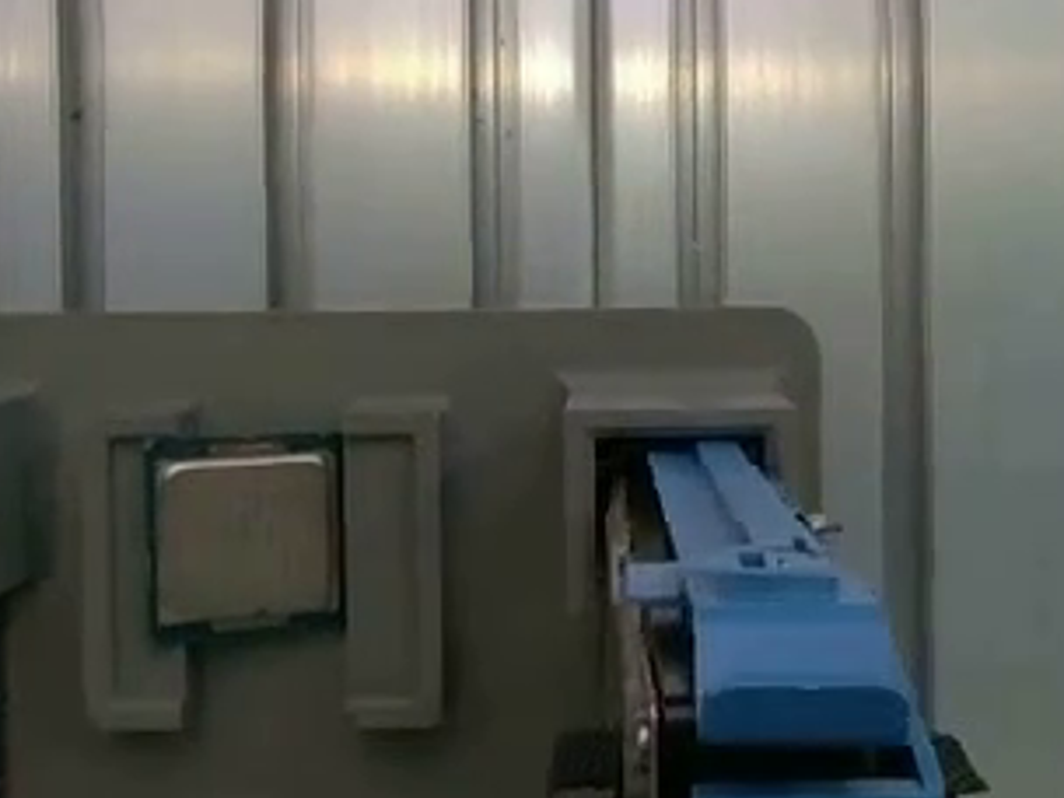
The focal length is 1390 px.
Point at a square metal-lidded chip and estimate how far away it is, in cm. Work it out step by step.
Pixel: (239, 512)
Opposite edges: (241, 442), (248, 628)
Size in the image = √((248 − 241)² + (628 − 442)²) = 186 px
Physical size ≈ 3.4 cm
Distance from the camera = focal length × physical size / size in the image = 1390 × 3.4 / 186 = 25.4 cm
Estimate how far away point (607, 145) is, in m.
0.272
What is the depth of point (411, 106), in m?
0.271
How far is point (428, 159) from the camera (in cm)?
27.1
